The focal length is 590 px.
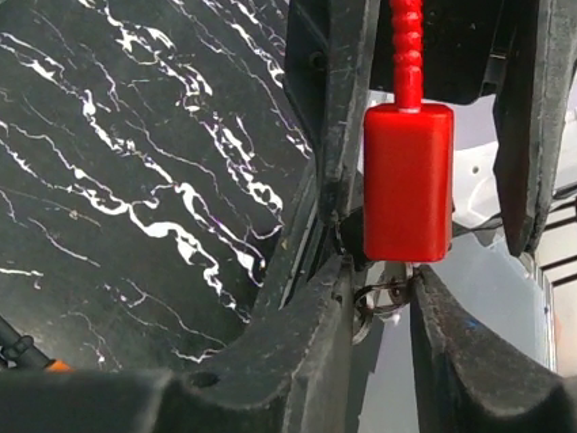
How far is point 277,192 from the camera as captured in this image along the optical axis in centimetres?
59.1

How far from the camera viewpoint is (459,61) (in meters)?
0.170

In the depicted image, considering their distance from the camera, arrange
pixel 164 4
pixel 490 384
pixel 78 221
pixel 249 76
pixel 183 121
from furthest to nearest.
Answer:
1. pixel 249 76
2. pixel 164 4
3. pixel 183 121
4. pixel 78 221
5. pixel 490 384

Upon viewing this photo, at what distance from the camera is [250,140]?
58.9 cm

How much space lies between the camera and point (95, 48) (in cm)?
48.9

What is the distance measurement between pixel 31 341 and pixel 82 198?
111mm

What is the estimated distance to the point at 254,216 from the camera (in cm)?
55.5

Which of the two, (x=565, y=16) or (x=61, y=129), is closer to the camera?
(x=565, y=16)

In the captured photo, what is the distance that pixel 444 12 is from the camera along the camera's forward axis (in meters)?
0.163

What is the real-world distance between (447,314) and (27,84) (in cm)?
40.9

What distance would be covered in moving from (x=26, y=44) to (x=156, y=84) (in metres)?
0.107

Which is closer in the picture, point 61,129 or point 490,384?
point 490,384

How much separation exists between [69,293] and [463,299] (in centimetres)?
55.1

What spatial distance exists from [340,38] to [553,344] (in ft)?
3.352

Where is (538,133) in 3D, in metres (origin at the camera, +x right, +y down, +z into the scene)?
(0.050, -0.017, 0.112)

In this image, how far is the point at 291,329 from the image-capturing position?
9.8cm

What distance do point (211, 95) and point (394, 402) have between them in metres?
0.360

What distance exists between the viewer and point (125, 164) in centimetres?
47.3

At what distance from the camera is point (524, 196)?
0.110 metres

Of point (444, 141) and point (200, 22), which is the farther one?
point (200, 22)

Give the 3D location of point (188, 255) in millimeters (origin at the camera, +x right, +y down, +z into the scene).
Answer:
(-77, 31, 486)

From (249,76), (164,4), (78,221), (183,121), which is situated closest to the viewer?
(78,221)

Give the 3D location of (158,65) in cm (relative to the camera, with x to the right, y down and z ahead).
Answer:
(-11.0, -13.1, 53.2)
